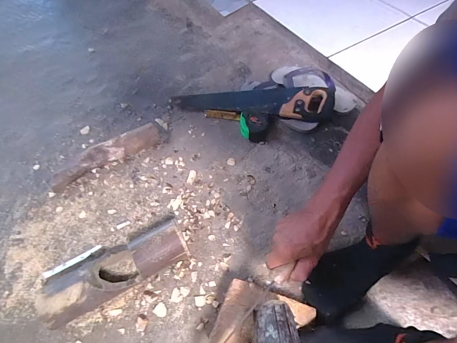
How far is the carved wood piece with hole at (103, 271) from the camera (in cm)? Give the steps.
Endpoints: (36, 309), (182, 234)
Physical size ~ 32.6 cm
Size in pixels = sqrt((182 - 36)**2 + (309 - 234)**2) = 164 px
Focal length ~ 260 px
Distance = focal length * physical size / size in pixels = 260 * 32.6 / 164 = 51.7 cm
